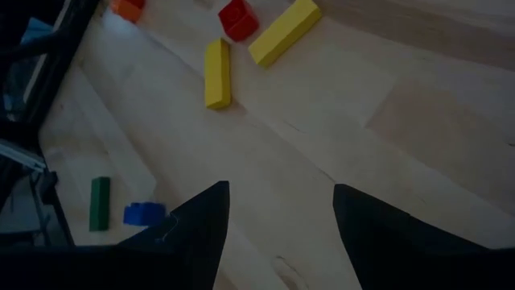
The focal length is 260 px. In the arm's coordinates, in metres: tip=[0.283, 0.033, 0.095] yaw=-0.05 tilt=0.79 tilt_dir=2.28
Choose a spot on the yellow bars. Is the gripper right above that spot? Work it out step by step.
Yellow bars: pixel (218, 74)
Going straight down, the gripper lands at: (355, 192)
Offset right in the image ≈ -0.127 m
Offset up in the image ≈ 0.122 m
Image right, in the arm's axes = (cos(yaw), sin(yaw)) = (cos(-0.05), sin(-0.05)) = (0.999, -0.050)
Image up, in the arm's axes = (-sin(yaw), cos(yaw)) = (0.050, 0.999)
Move = offset right × image right + offset up × image up = -0.127 × (0.999, -0.050) + 0.122 × (0.050, 0.999) = (-0.121, 0.128) m
New position = tip + move = (0.283, 0.033) + (-0.121, 0.128) = (0.162, 0.161) m
Distance to move = √((-0.121)² + 0.128²) = 0.176 m
Lined up (within 0.02 m)? 0.176 ≥ 0.02, so no
